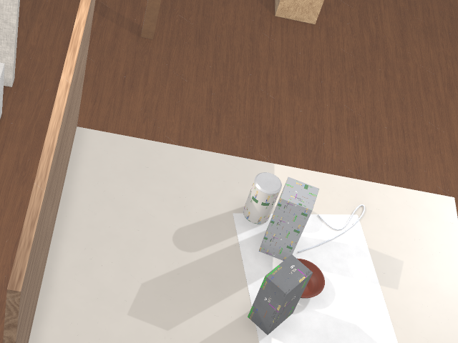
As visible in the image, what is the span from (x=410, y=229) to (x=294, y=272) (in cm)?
49.7

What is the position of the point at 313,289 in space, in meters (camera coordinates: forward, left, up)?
(2.107, -0.194, -0.269)

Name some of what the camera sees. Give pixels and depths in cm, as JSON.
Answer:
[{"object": "box", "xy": [289, 219], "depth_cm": 204.8}]

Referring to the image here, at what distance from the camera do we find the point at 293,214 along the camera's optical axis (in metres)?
2.036

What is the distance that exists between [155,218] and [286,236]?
0.311 meters

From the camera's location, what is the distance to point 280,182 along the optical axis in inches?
84.50

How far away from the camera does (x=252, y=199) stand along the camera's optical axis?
215.5cm

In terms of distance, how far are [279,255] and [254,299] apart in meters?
0.135

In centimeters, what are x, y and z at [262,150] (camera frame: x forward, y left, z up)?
(348.6, -12.9, 8.0)

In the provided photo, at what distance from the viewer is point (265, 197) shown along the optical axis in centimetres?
213.1

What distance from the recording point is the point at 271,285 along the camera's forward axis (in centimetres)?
191.1

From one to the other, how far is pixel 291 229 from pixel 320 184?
0.306 meters

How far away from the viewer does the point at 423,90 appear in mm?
3940

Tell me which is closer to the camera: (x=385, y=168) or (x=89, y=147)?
(x=89, y=147)

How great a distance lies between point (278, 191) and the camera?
213.0cm

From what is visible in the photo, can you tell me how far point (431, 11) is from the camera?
171.07 inches

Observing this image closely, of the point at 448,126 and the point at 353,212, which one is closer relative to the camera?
the point at 353,212

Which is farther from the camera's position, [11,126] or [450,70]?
[450,70]
